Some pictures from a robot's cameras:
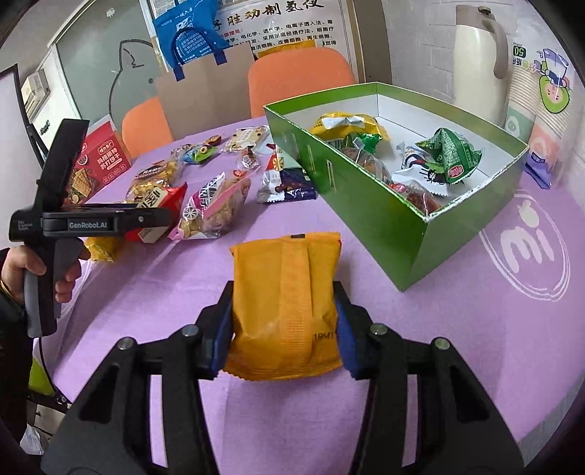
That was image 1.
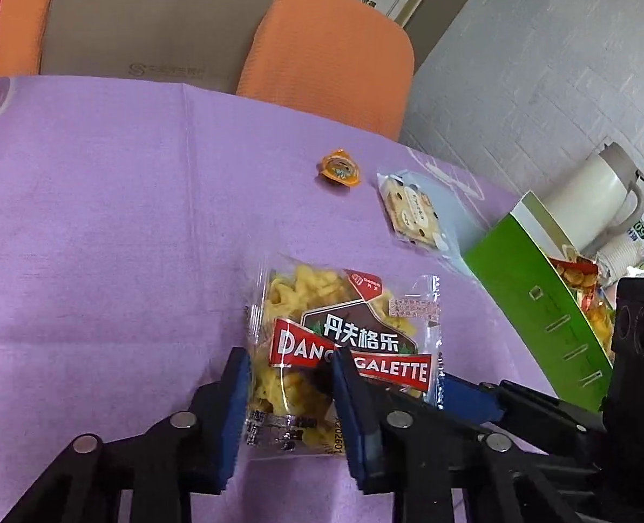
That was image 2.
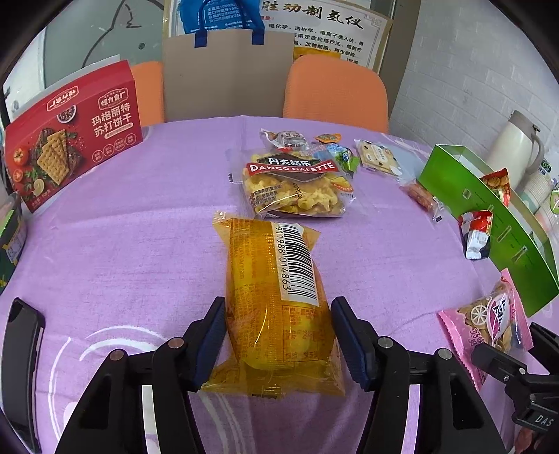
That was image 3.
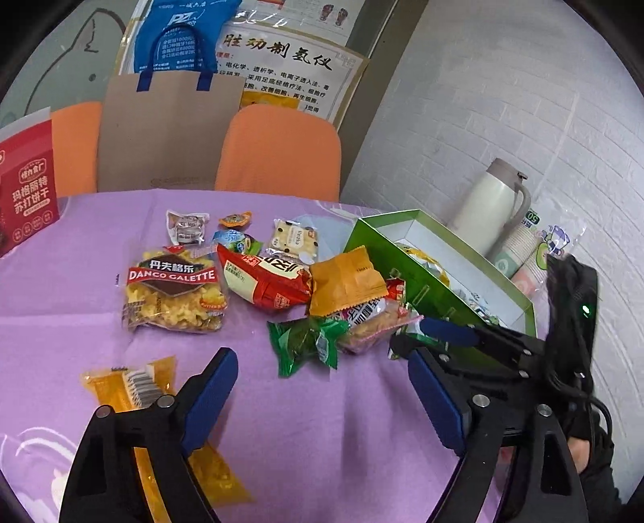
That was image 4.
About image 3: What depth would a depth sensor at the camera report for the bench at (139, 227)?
Approximately 6.2 inches.
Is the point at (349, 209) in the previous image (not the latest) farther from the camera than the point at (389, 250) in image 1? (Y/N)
Y.
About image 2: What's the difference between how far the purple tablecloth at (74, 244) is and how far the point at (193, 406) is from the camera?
Approximately 1.8 inches.
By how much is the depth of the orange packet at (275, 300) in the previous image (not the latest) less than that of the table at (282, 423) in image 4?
2.4 inches.
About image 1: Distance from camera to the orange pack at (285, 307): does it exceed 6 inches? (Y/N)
N.
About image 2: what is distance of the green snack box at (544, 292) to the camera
Approximately 10.0 inches.
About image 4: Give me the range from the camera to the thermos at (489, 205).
Approximately 17.8 inches.
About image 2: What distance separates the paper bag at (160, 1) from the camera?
Approximately 15.6 inches.
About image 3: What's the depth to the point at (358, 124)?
Approximately 22.8 inches.
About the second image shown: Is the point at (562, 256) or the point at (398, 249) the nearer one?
The point at (398, 249).
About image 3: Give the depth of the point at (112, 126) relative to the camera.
Approximately 8.0 inches.
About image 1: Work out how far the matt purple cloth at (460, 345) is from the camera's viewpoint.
Approximately 3.7 inches.
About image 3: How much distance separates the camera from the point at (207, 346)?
Approximately 3.1 inches.
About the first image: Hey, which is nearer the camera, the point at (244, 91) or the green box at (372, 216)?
The green box at (372, 216).
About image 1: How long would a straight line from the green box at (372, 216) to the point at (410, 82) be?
Approximately 35.1 inches.
